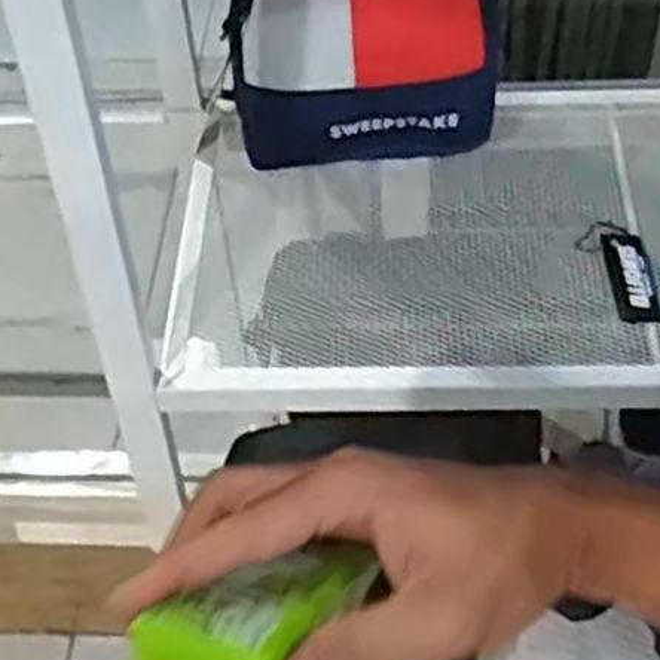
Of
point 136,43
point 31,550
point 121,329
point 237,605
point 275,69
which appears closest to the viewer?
point 237,605

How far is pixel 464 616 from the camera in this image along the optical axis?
0.346 meters

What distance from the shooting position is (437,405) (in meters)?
0.573

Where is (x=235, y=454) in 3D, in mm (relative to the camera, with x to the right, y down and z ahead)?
(-64, 84, 727)

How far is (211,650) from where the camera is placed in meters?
0.331

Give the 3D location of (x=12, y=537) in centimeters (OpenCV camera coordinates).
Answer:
(-38.8, 25.2, 131.0)

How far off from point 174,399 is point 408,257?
327 millimetres

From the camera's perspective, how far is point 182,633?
0.333 metres

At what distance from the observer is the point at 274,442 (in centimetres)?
72.4

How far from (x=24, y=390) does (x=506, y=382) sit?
1451 mm

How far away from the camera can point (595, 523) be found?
0.370 meters

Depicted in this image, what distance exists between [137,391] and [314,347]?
319mm

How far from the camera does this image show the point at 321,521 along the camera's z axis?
367mm

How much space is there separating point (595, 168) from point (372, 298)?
20.4 cm

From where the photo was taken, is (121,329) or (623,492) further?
(121,329)

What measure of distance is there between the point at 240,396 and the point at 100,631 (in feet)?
3.487

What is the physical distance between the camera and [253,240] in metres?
0.855

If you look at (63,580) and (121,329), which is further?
(63,580)

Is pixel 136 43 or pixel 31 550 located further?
pixel 31 550

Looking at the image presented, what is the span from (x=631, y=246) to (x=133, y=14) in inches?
13.40

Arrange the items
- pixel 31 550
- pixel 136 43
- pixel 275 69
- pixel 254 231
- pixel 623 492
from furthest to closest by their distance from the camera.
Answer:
pixel 31 550
pixel 254 231
pixel 136 43
pixel 275 69
pixel 623 492

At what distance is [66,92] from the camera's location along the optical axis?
0.439m

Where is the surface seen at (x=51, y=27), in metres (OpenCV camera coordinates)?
(-0.112, -0.122, 0.416)
